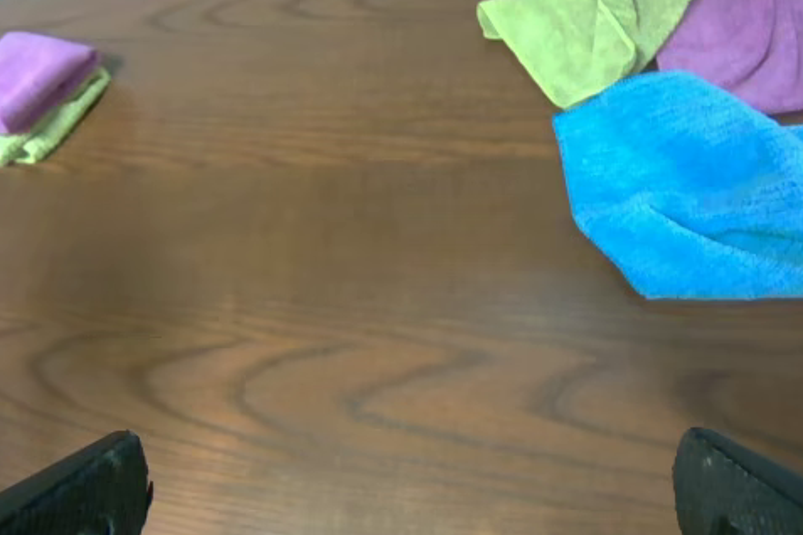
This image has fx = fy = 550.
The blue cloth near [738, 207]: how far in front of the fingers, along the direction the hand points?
28.7 cm

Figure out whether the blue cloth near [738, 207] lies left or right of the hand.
Right

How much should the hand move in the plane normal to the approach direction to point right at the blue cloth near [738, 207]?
Right by 22.8 cm, then down by 4.3 cm

